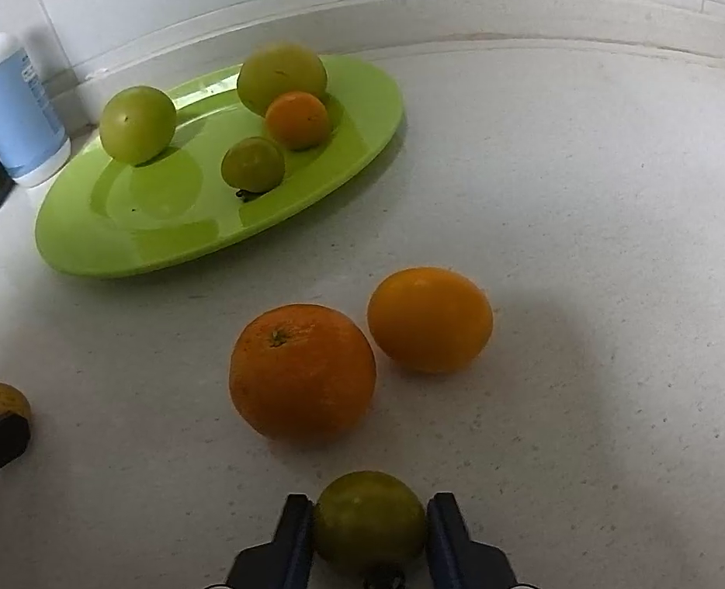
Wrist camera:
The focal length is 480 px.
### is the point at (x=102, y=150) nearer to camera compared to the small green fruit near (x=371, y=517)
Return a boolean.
false

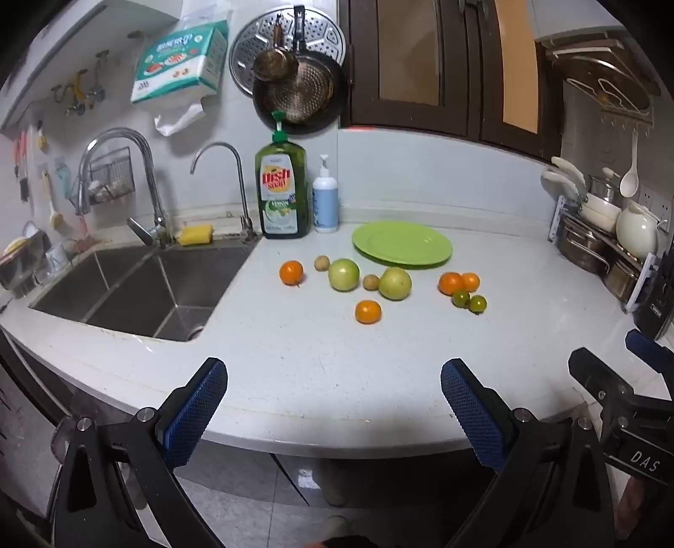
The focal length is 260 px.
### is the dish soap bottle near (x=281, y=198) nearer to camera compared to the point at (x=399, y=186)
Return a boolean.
true

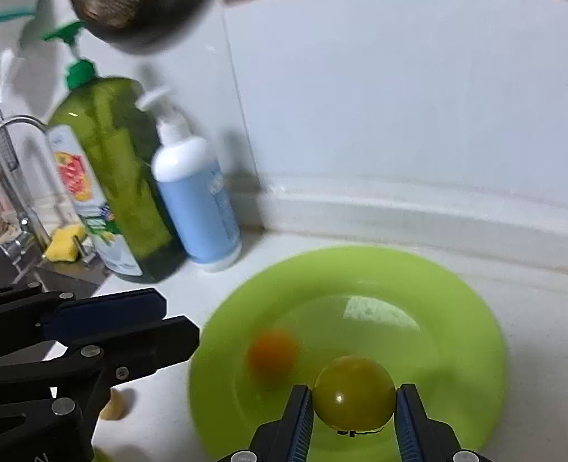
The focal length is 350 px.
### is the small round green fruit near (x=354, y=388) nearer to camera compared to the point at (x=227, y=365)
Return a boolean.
true

